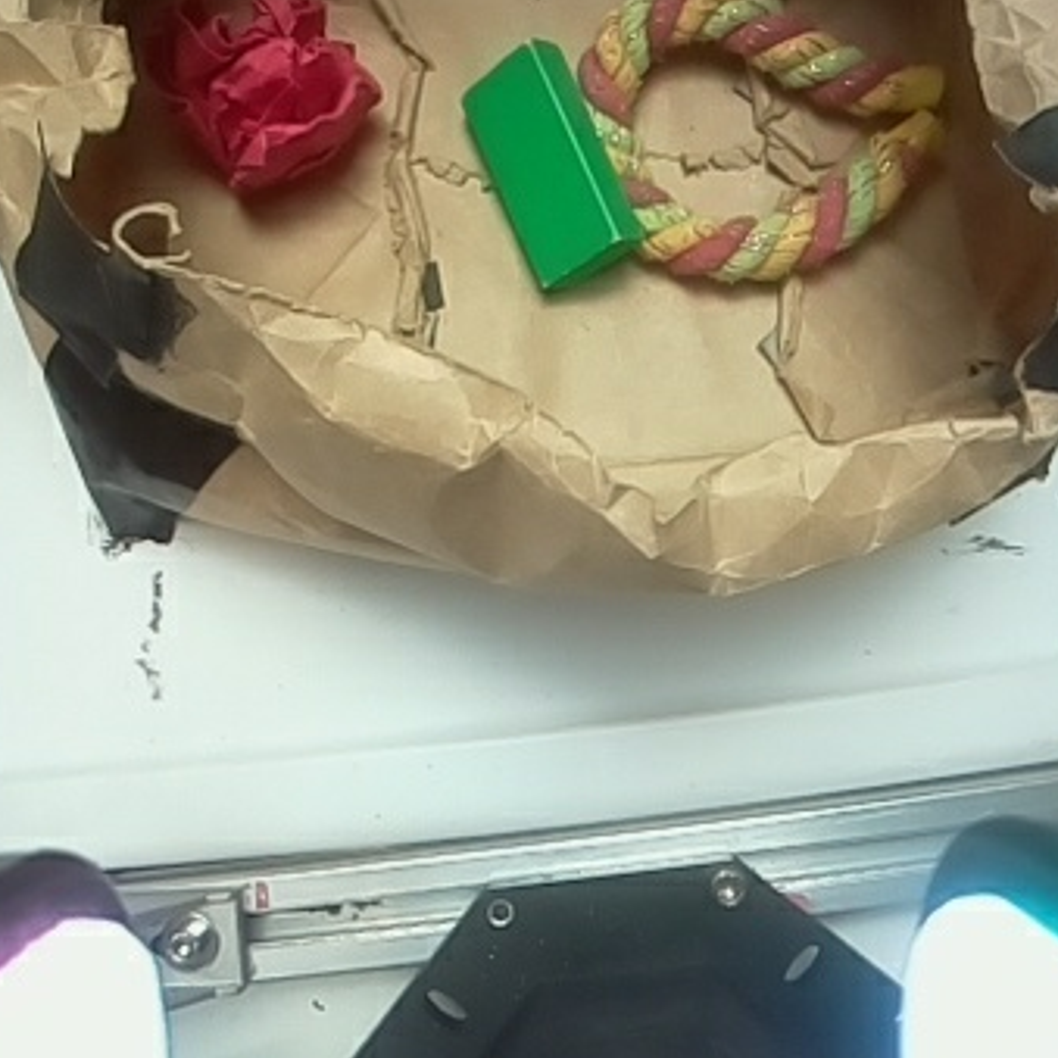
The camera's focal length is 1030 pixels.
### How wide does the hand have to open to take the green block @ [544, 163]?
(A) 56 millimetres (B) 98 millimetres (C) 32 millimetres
(C) 32 millimetres

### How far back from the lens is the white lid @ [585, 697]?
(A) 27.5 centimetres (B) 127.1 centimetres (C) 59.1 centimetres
(A) 27.5 centimetres

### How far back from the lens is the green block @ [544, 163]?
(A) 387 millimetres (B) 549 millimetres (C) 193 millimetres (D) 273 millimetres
(D) 273 millimetres

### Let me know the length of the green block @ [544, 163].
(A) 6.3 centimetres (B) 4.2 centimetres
(A) 6.3 centimetres

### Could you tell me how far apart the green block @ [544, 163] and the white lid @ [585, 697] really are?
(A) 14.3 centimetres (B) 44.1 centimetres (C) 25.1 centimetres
(A) 14.3 centimetres

